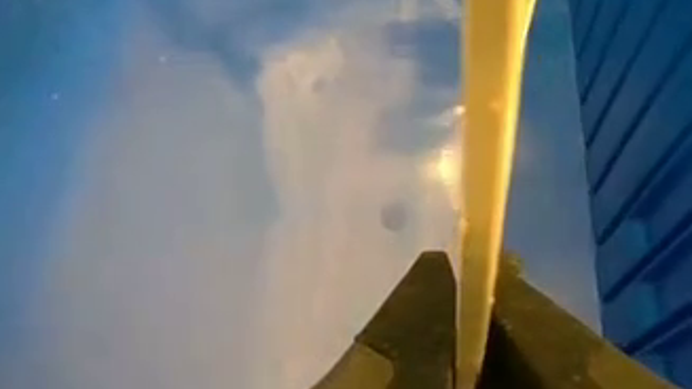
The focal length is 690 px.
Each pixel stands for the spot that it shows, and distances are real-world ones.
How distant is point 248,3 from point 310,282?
0.176m

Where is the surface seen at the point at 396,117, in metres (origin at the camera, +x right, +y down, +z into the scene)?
(0.028, -0.042, 0.370)

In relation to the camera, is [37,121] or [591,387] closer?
[591,387]

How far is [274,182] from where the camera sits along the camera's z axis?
36.5 centimetres

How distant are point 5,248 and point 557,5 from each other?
326mm

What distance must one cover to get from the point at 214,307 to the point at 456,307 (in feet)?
0.879

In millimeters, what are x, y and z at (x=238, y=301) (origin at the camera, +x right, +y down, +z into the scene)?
(-52, 52, 340)

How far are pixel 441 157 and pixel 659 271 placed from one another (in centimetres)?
13.1

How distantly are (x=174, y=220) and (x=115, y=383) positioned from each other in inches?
3.26

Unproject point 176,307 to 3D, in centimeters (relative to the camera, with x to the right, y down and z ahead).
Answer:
(-8.1, 5.4, 34.0)

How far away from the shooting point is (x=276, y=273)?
1.128 ft

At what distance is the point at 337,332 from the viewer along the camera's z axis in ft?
1.074

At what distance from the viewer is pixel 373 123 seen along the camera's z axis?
37.1cm

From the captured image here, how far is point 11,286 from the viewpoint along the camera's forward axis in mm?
346

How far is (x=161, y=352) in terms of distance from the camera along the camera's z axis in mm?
332

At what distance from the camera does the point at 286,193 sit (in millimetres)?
362

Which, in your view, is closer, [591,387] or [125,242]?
[591,387]

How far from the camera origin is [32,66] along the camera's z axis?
39.6cm

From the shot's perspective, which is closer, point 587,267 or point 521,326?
point 521,326

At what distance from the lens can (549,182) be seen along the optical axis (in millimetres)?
344

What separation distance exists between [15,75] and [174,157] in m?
0.107
